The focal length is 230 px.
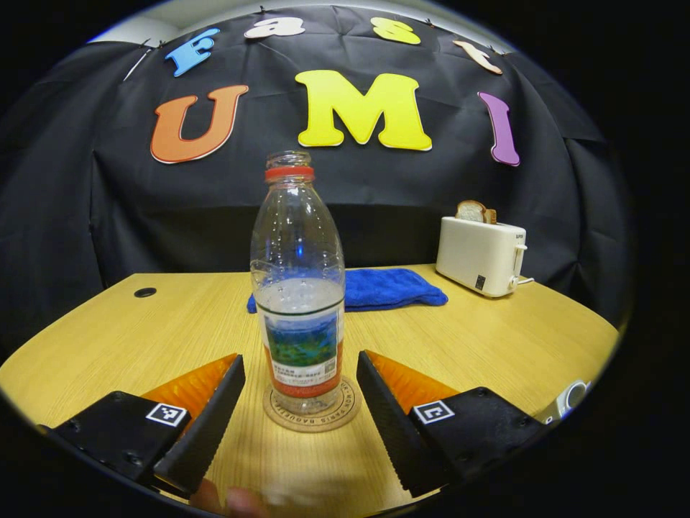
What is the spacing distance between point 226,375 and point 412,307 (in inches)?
11.37

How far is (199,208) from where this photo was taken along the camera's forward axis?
0.417 metres

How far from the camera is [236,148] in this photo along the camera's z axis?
406 mm

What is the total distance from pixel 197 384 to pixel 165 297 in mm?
345

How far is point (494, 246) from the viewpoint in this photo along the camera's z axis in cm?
33.7

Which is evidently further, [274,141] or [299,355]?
[274,141]

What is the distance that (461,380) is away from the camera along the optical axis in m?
0.173

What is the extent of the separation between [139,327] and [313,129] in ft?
1.732

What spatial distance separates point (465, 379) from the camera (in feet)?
0.570

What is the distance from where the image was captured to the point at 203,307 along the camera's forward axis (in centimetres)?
30.6

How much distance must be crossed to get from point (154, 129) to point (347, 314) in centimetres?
66.9

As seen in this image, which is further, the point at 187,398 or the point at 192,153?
the point at 192,153

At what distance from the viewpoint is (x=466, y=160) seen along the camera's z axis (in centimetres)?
49.6

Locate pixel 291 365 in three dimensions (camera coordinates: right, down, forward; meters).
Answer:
(-0.029, 0.072, 0.119)

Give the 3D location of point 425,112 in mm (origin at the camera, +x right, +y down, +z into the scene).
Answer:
(226, -417, 449)

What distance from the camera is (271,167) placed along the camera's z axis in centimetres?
11.3

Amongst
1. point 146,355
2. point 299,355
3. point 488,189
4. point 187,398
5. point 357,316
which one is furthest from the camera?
point 488,189

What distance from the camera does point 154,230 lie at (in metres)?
0.408

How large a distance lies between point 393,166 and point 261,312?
46.9 centimetres

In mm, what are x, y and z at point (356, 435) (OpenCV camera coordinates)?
(16, 144, 120)

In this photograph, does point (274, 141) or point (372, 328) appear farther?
point (274, 141)

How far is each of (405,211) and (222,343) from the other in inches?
17.94

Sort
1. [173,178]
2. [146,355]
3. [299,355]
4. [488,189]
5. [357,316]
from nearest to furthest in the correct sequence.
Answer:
[299,355] < [146,355] < [357,316] < [173,178] < [488,189]
